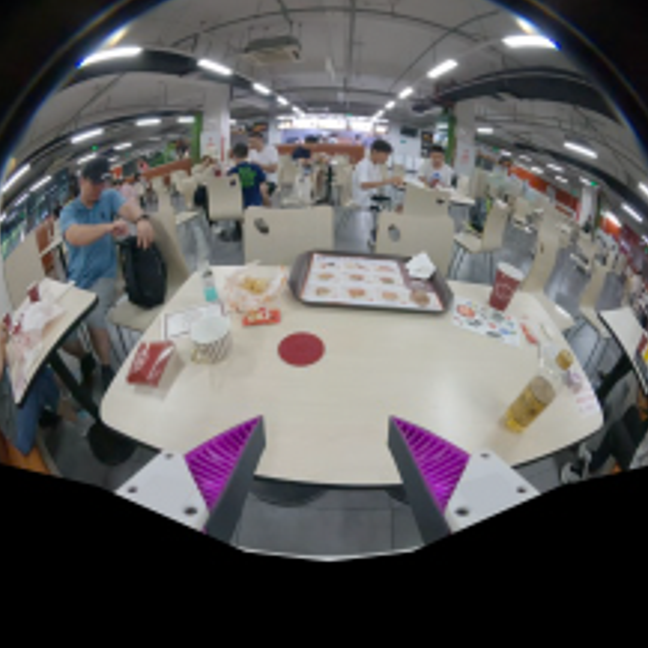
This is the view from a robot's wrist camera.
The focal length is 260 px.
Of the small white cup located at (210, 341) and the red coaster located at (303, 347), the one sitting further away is the red coaster.
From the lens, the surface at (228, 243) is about 116.1 in away.
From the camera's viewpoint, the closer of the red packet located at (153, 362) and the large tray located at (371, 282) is the red packet.
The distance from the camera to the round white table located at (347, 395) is 16.8 in.
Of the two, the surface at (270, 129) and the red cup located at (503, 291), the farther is the surface at (270, 129).
